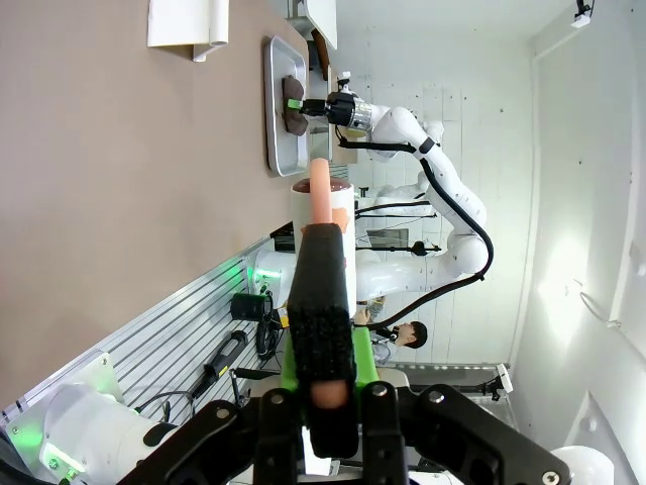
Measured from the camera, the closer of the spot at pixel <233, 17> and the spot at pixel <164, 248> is the spot at pixel <164, 248>.
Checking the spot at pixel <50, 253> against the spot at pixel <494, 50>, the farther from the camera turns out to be the spot at pixel <494, 50>.
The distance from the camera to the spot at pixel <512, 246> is 3.723 m.
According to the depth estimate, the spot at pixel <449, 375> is 4.174 m from the camera.
